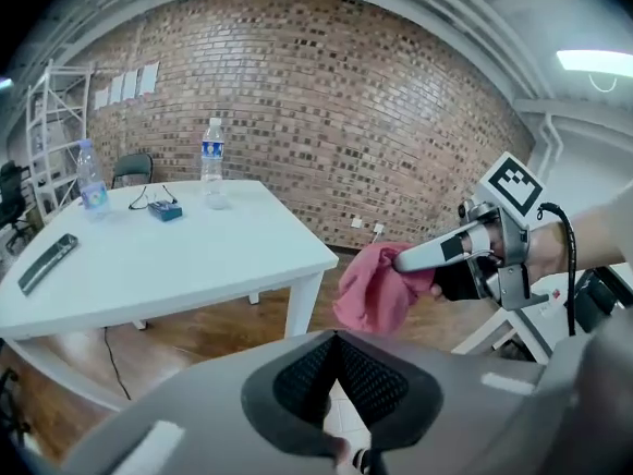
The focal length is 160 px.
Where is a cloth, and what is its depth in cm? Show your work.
Position in the image: (374, 292)
Edge pixels: (350, 264), (407, 311)
Size in the image = √((407 − 350)² + (311 − 264)²) = 74 px
True size ≈ 9.7 cm
Depth = focal length × true size / size in the image = 160 × 9.7 / 74 = 21.0 cm
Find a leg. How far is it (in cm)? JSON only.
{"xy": [302, 305], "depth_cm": 40.7}
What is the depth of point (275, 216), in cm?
42.8
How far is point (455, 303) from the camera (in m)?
1.565
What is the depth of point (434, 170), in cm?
138.7
